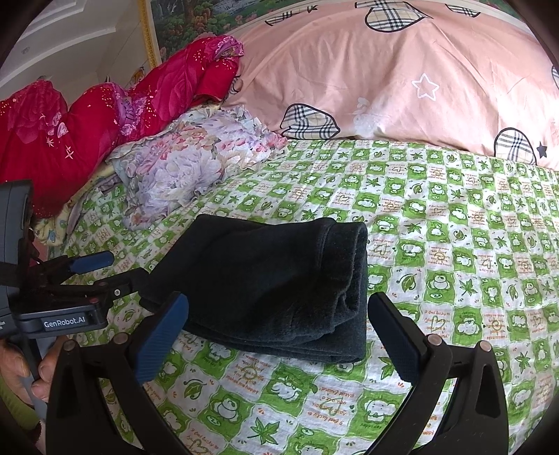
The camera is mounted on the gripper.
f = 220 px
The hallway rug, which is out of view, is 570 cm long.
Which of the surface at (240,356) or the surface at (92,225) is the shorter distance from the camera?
The surface at (240,356).

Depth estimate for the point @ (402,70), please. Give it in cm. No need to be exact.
Approximately 30 cm.

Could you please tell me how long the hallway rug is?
570 cm

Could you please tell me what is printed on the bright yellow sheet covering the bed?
The sheet is white and green, with a cartoon animal print.

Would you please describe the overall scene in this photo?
A folded black item lies on a bed with a green and white patterned sheet, with gripper parts in the foreground. Behind it are a floral pillow, shiny red fabric and a pink fabric with star and plaid designs. A hand is partly visible at the left edge.

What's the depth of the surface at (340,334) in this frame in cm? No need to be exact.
Approximately 15 cm.

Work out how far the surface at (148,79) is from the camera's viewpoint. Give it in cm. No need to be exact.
Approximately 47 cm.

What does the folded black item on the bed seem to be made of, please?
It seems to be made of soft fabric.

